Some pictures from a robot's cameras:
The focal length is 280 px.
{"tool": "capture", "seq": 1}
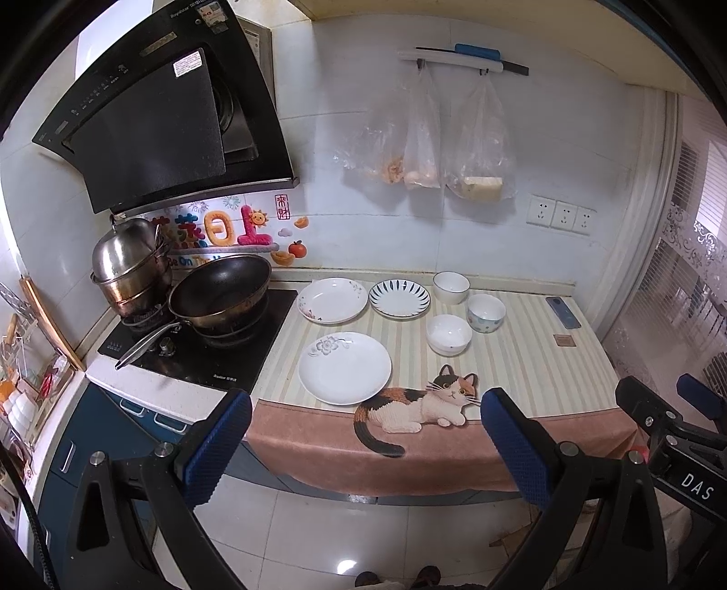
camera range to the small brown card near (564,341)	67.5 centimetres.
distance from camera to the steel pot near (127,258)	61.2 centimetres.
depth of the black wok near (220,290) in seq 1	77.7 centimetres.
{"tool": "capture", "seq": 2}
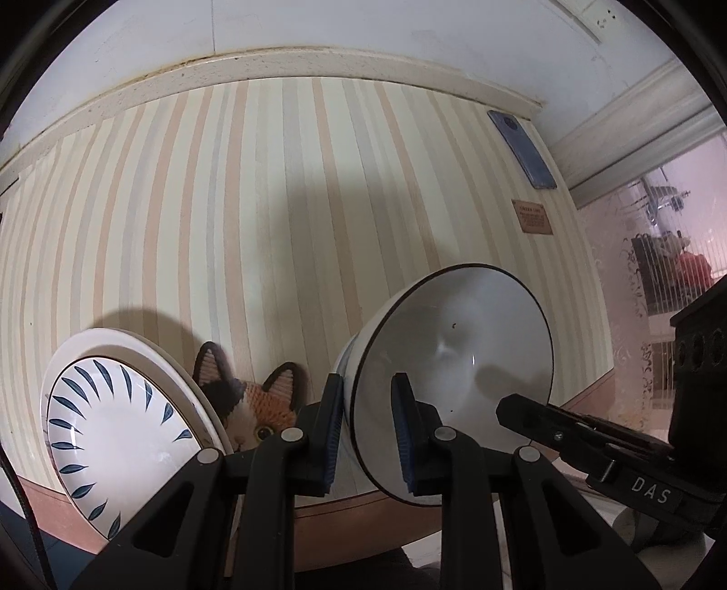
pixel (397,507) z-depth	21.5 centimetres.
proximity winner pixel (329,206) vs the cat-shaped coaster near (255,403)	The cat-shaped coaster near (255,403).
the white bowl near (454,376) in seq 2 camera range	15.5 centimetres.
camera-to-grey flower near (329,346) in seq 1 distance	68.9 centimetres.
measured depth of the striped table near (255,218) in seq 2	22.8 centimetres.
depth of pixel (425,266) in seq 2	26.2 centimetres.
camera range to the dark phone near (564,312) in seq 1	76.4 centimetres.
